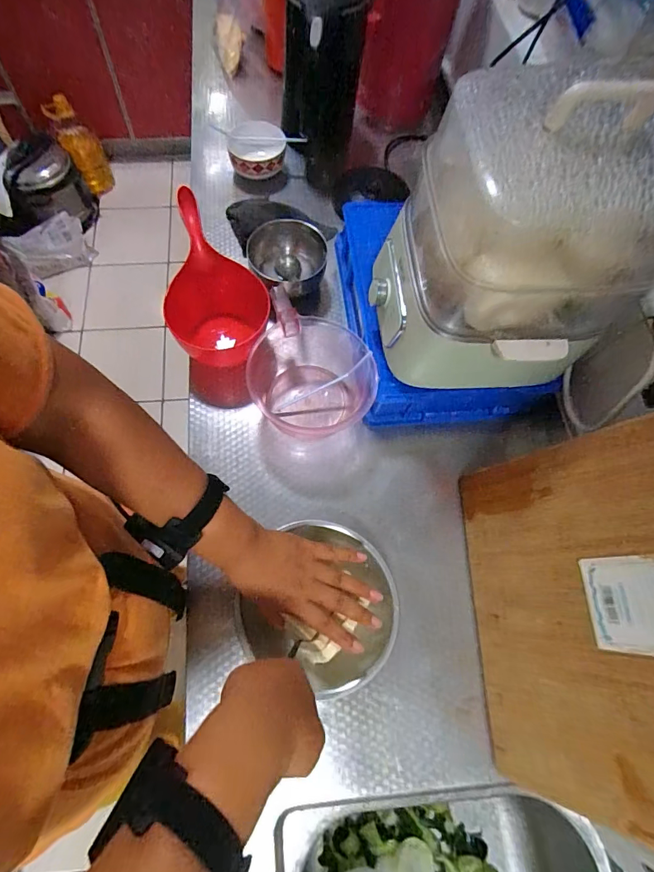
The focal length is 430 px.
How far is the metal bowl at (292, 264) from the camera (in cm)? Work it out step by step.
Opposite edges: (292, 218), (292, 300)
Physical span ≈ 13.5 cm
Apparent span = 300 − 218 = 82 px
Depth = focal length × physical span ÷ apparent span = 430 × 13.5 ÷ 82 = 70.8 cm
